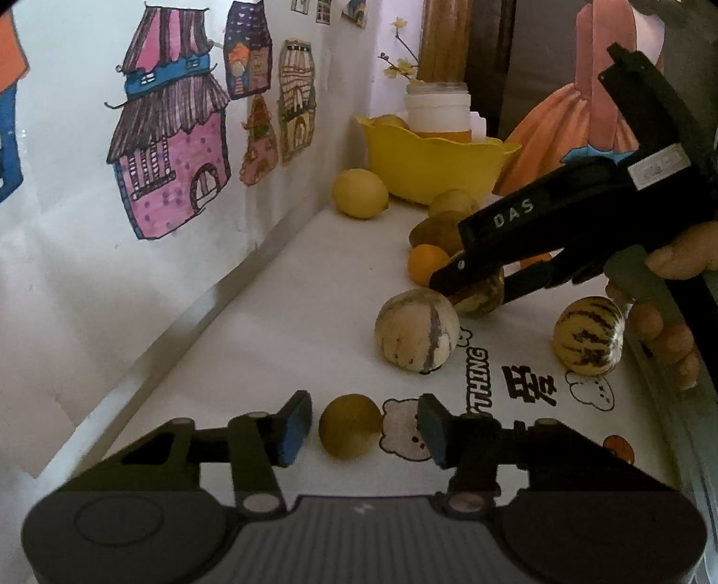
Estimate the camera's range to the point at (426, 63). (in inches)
It's 18.1 in away.
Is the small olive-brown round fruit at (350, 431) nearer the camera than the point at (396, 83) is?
Yes.
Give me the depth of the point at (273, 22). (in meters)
It's 0.180 m away.
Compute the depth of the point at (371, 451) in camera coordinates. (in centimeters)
I'd estimate 14.9 cm.
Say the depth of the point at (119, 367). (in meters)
Around 0.118 m.
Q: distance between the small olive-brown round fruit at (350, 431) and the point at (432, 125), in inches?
Looks like 14.6 in.
